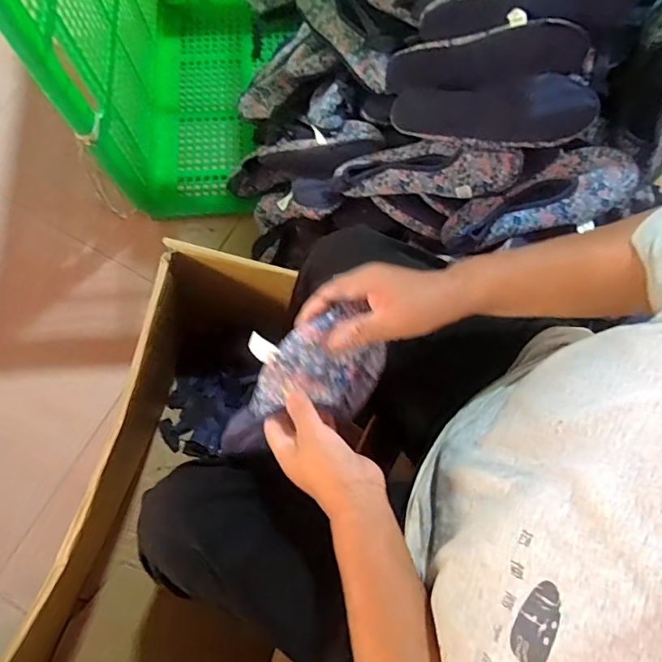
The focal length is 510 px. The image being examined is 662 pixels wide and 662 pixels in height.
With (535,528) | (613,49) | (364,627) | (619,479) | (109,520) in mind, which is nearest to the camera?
(619,479)

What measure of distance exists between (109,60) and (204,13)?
1.284 feet

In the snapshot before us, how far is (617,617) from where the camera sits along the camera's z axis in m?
0.23

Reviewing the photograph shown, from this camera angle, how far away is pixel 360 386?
49.0 cm

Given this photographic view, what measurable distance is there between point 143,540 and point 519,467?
0.37 meters

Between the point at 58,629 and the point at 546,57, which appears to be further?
the point at 58,629

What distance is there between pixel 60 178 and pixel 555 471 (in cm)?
106.0

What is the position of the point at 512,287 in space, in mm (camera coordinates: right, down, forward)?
(157, -38, 442)

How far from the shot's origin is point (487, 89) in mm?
690

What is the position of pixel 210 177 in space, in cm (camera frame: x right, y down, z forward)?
(-24.8, -31.6, 105.1)

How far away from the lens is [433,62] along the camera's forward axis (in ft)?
2.37

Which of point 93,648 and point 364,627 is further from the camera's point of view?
point 93,648

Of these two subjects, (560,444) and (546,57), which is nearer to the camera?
(560,444)

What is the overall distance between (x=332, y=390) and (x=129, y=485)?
2.043ft

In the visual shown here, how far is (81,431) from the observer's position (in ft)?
3.15

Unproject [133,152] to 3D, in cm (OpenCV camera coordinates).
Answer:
(-35.6, -32.2, 92.1)

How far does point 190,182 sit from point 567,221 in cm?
72.3

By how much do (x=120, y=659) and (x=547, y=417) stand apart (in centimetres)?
88.9

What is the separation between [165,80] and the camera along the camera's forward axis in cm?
111.0

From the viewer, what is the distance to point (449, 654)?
34.3 centimetres

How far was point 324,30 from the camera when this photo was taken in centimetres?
84.0

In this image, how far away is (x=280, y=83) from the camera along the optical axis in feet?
3.00

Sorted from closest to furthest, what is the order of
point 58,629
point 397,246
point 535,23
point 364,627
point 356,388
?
1. point 364,627
2. point 356,388
3. point 397,246
4. point 535,23
5. point 58,629
